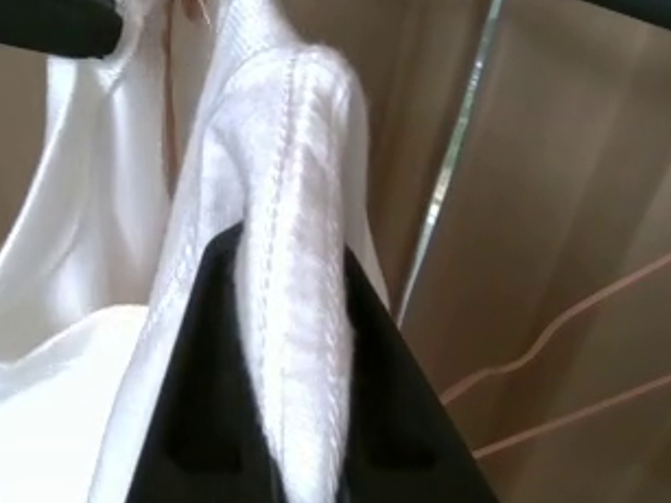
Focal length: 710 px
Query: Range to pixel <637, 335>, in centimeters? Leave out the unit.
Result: 71.9
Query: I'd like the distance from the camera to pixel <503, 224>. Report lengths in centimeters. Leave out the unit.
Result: 74.2
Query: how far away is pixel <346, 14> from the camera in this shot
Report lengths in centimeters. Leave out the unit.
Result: 72.4
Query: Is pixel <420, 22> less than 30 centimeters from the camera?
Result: no
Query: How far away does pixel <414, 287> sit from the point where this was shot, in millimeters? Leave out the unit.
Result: 859
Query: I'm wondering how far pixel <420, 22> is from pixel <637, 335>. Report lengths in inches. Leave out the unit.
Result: 14.1
